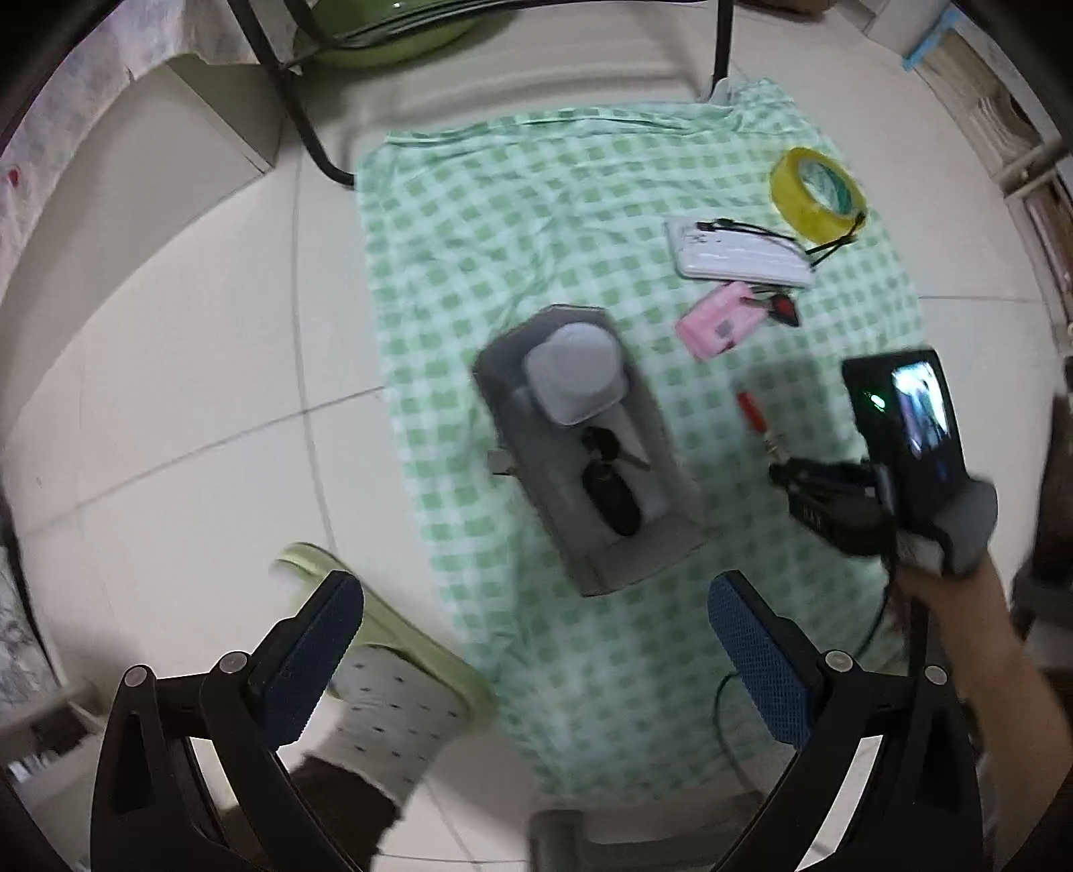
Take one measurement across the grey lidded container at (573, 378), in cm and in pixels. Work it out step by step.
True size ≈ 5.3 cm
Edges: (533, 394), (621, 349)
Apparent size = √((621 - 533)² + (394 - 349)²) = 99 px
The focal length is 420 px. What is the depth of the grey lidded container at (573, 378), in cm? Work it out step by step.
Depth = focal length · true size / apparent size = 420 · 5.3 / 99 = 22.5 cm
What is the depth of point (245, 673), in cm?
6.0
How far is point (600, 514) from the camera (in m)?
0.344
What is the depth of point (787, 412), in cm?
34.4
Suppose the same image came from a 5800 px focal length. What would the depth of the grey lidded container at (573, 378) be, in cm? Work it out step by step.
Depth = focal length · true size / apparent size = 5800 · 5.3 / 99 = 310.5 cm
